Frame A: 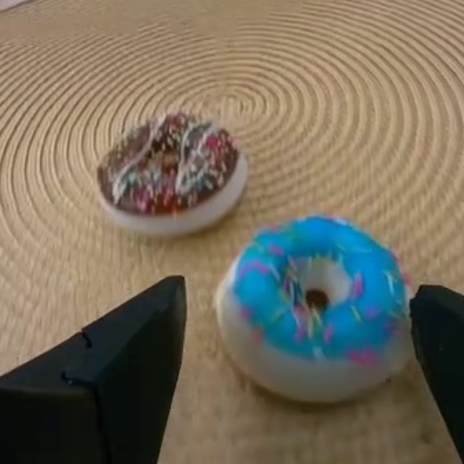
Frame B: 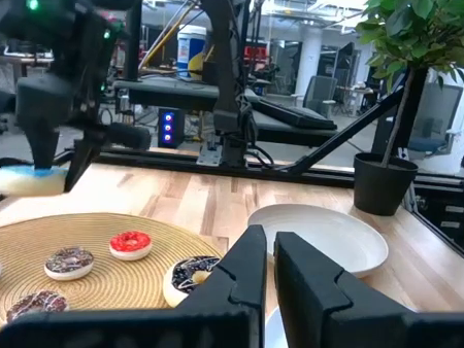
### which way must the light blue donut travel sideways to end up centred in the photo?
right

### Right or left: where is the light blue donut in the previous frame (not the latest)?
right

